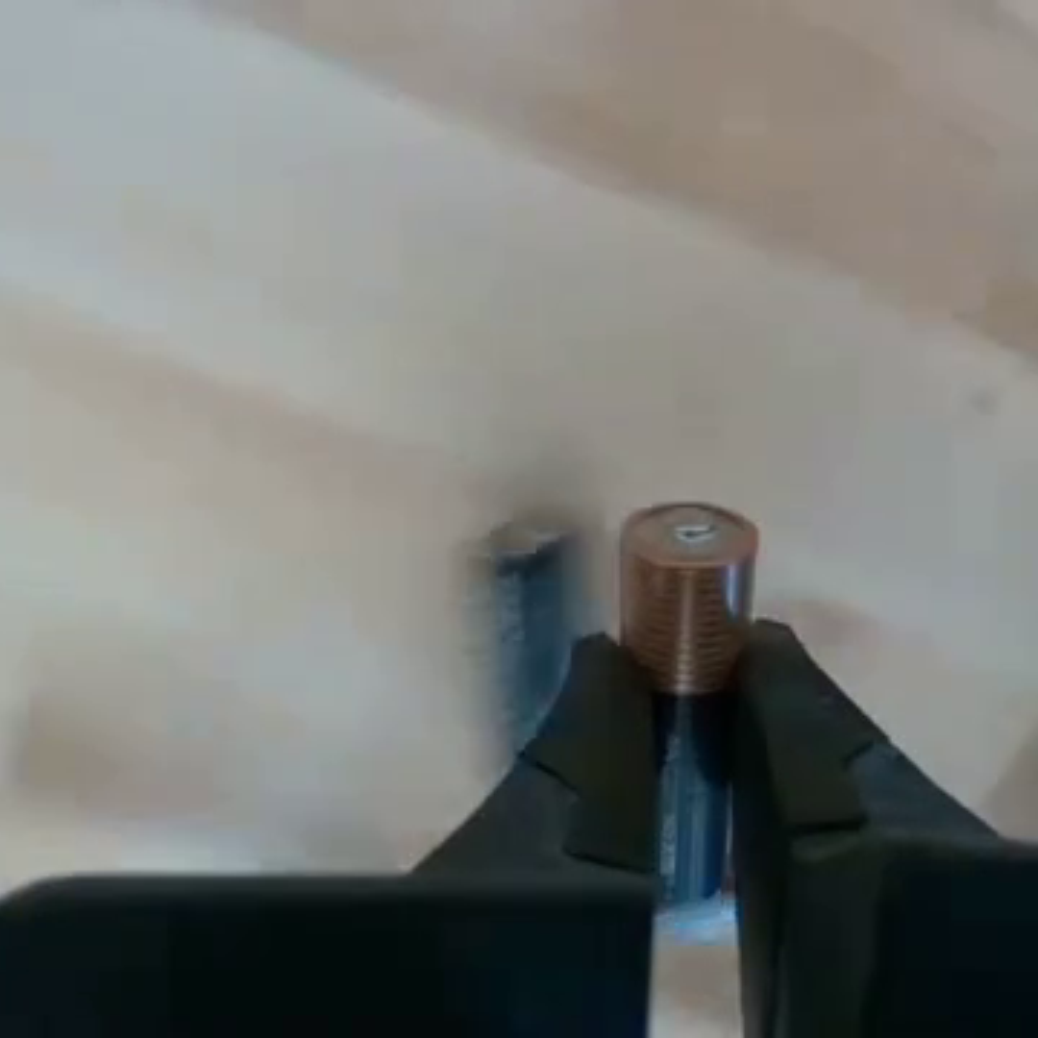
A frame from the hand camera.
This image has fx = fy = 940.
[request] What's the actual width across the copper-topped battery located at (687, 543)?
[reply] ~0.013 m
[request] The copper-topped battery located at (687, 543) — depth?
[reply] ~0.097 m
